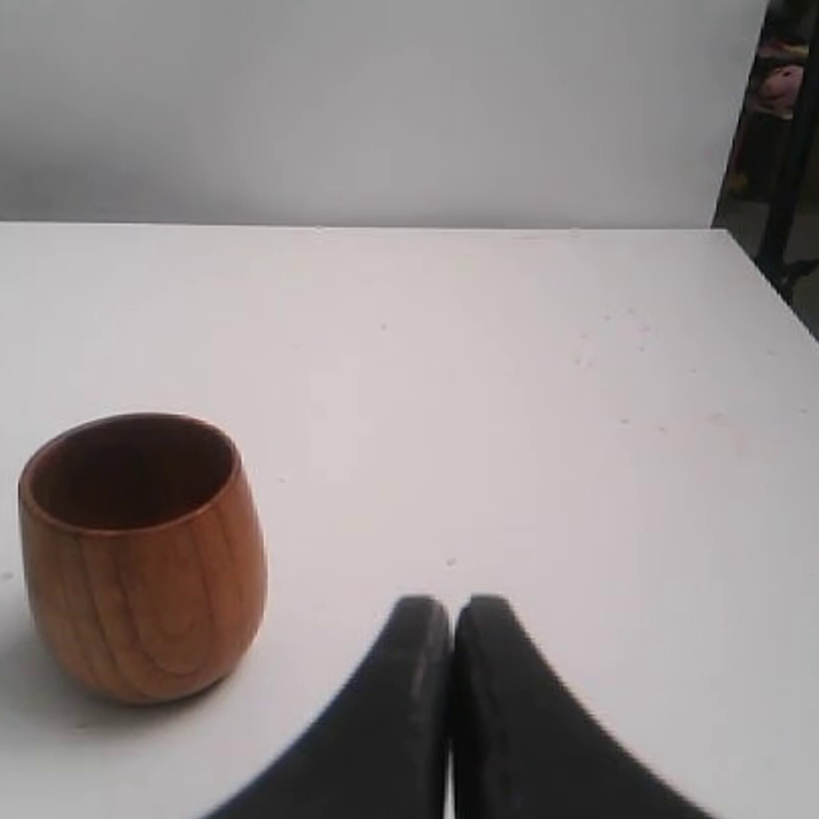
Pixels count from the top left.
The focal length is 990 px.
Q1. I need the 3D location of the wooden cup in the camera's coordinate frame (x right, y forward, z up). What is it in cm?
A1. (-10.8, 35.8, -2.5)

